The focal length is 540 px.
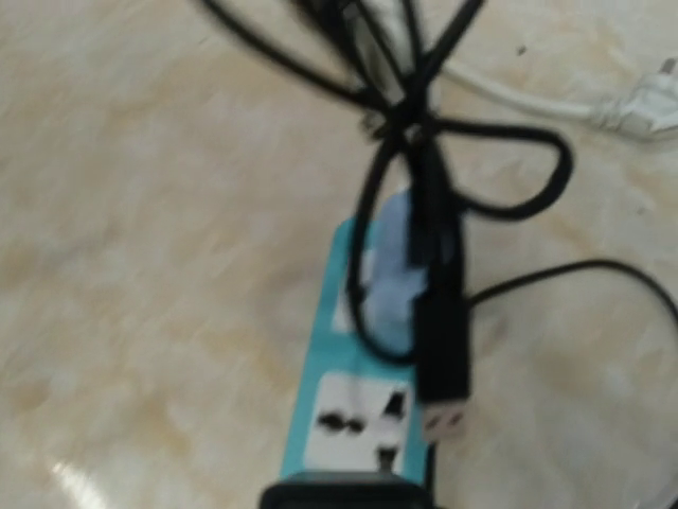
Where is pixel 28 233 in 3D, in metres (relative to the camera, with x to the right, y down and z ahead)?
(-0.163, -0.011, 0.265)

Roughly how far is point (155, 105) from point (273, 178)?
91 mm

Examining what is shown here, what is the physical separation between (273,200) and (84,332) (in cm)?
11.0

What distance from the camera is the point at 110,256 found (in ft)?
0.836

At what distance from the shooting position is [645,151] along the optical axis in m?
0.254

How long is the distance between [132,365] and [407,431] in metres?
0.126

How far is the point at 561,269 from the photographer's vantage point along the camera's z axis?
0.232m

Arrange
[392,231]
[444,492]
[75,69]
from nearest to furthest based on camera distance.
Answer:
[392,231]
[444,492]
[75,69]

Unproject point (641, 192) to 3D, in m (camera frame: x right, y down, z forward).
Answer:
(0.152, -0.031, 0.245)

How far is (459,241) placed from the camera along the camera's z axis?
12.9cm

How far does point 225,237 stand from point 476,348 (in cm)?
12.5

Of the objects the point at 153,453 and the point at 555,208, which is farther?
the point at 555,208

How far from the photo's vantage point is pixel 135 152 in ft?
0.920

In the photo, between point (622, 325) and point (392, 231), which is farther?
point (622, 325)

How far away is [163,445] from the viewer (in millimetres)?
214

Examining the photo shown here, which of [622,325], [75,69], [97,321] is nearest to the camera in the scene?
[622,325]

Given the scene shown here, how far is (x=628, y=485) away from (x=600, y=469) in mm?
14

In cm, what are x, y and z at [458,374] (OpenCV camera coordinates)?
(3.1, 3.0, 13.0)

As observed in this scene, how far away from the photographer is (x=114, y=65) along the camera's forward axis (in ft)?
1.022

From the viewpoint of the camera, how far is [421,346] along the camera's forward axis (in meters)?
0.130

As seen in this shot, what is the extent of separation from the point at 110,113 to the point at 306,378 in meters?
0.201

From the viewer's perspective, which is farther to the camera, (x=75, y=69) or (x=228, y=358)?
(x=75, y=69)

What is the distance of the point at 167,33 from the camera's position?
1.046 feet
